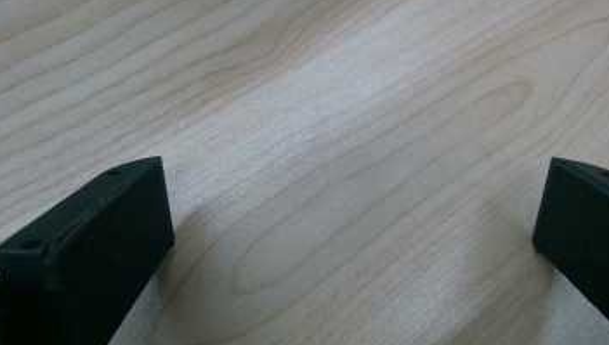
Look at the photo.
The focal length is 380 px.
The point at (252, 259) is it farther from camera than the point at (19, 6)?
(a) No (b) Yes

(a) No

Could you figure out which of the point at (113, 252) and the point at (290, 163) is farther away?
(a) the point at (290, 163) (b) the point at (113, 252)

(a) the point at (290, 163)

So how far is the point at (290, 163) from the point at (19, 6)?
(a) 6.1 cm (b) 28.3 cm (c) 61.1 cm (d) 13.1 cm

(d) 13.1 cm

